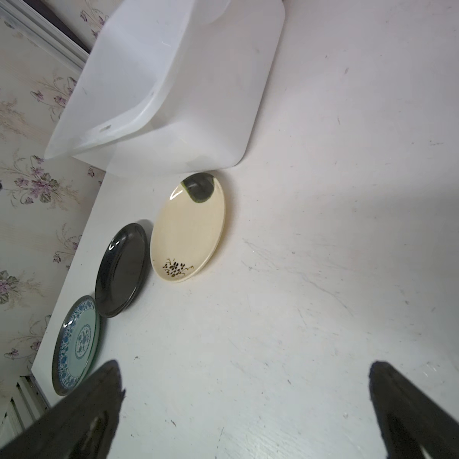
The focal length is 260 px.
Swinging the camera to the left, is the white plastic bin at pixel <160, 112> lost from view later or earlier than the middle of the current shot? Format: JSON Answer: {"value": "later"}
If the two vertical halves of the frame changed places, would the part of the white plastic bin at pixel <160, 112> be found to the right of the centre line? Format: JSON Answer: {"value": "yes"}
